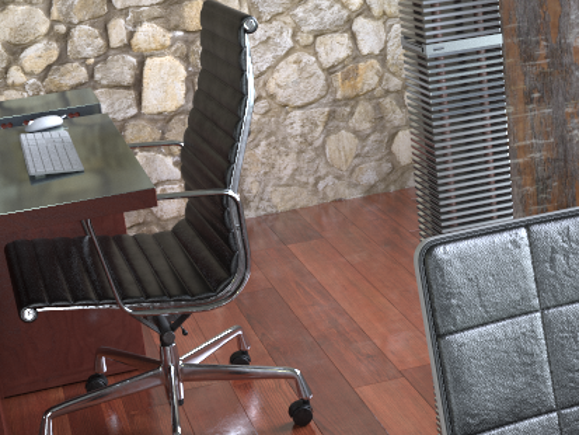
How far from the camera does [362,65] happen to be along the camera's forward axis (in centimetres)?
480

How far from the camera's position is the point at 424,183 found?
1.82 meters

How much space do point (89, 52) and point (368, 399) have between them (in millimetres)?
1962

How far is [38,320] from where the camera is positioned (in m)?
3.42

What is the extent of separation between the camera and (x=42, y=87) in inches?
179

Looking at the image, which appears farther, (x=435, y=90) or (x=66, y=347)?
(x=66, y=347)

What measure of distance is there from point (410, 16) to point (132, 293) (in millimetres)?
1260

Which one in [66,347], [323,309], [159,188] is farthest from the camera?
[159,188]

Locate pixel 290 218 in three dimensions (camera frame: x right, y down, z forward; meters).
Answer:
(0.01, 0.00, 4.77)

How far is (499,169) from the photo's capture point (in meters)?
1.77

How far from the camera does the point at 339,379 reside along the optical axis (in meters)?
3.31

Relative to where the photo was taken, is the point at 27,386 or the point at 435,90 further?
the point at 27,386

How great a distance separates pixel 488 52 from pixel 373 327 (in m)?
1.99

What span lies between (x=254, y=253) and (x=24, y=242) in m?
1.36

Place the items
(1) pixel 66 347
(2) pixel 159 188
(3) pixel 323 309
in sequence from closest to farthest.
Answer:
(1) pixel 66 347 < (3) pixel 323 309 < (2) pixel 159 188

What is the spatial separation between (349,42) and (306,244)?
857 millimetres

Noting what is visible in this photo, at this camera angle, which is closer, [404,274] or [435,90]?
[435,90]

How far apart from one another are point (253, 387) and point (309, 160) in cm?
168

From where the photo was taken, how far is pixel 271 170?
482cm

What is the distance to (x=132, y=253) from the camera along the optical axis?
3.10 metres

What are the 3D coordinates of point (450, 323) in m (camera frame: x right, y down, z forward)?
(0.19, 0.12, 1.45)

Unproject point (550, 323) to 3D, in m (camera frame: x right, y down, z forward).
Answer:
(0.31, 0.13, 1.48)

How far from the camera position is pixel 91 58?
4548mm
